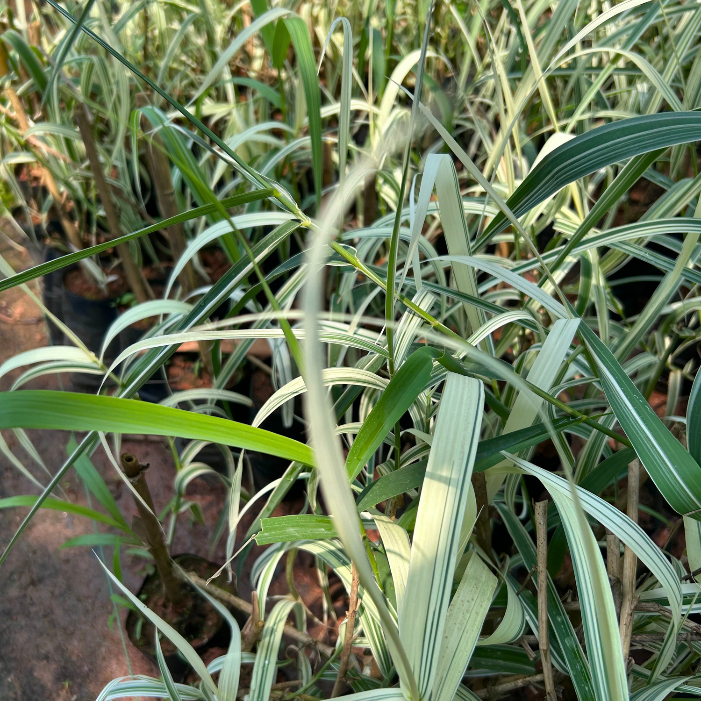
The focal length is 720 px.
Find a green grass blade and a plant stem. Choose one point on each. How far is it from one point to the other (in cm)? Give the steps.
Green grass blade: pixel (309, 92), depth: about 70.6 cm
Plant stem: pixel (108, 204), depth: about 104.3 cm
Offset in the image plane: about 31.3 cm
Depth offset = 104.3 - 70.6 = 33.7 cm
Straight-line distance = sqrt(offset in the image plane^2 + depth offset^2) = sqrt(31.3^2 + 33.7^2) = 46.0 cm
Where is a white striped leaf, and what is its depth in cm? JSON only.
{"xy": [439, 524], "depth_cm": 45.5}
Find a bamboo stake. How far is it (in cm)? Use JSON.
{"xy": [629, 561], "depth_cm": 57.2}
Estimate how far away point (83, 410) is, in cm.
42.0
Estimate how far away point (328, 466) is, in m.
0.338
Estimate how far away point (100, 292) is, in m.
1.298
